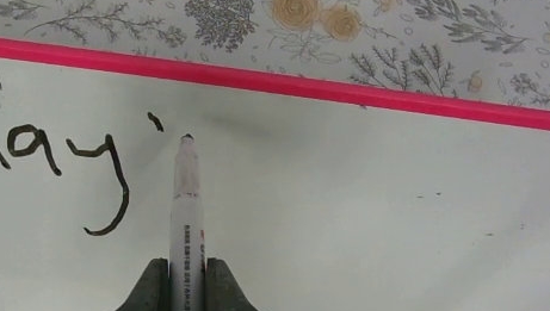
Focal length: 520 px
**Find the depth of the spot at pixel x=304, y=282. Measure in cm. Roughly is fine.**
25 cm

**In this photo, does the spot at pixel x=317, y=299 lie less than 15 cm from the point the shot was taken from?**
no

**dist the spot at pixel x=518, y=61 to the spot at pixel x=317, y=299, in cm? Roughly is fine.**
32 cm

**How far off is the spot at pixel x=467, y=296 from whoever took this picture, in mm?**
254 mm

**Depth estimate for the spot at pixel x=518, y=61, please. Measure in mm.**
470 mm

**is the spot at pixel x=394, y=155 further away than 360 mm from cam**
no

